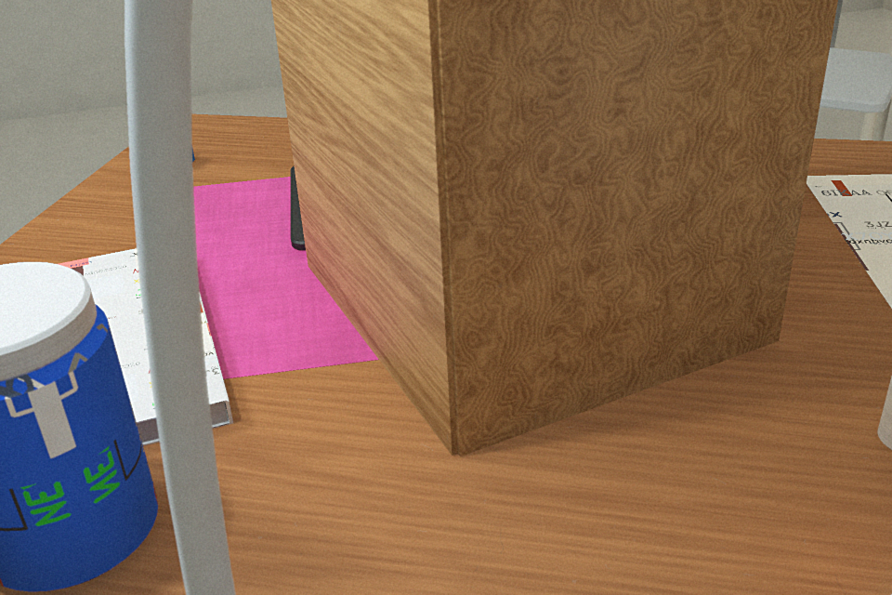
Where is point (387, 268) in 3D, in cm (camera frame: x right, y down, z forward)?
(-3.2, -1.6, 50.6)

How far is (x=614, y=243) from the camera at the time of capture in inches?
18.50

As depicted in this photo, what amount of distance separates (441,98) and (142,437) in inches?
10.24

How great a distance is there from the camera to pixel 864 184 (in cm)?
75.2

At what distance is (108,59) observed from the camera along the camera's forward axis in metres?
3.742

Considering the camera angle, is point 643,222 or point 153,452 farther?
point 153,452

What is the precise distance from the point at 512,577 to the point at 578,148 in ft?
0.655

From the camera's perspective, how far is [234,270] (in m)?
0.676

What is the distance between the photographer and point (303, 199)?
2.086 ft

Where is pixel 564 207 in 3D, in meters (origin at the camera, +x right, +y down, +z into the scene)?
(0.057, -0.043, 0.445)

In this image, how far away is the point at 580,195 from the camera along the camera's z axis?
44.6 cm

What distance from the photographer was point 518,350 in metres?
0.474

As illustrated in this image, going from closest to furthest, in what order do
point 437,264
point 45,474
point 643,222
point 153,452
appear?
1. point 45,474
2. point 437,264
3. point 643,222
4. point 153,452

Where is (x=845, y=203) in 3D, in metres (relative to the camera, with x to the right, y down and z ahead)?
(0.313, -0.074, 0.725)

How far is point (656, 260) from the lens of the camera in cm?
48.9

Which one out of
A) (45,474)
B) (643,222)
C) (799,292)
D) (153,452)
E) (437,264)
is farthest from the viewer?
(799,292)

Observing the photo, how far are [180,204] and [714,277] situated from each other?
1.214 feet

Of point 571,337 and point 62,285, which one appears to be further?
point 571,337

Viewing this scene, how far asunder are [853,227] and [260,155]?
1.680 feet

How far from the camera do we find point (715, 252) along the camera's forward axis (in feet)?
1.663

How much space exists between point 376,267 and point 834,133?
3130mm

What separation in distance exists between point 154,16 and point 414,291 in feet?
0.959

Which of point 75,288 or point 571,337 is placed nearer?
point 75,288
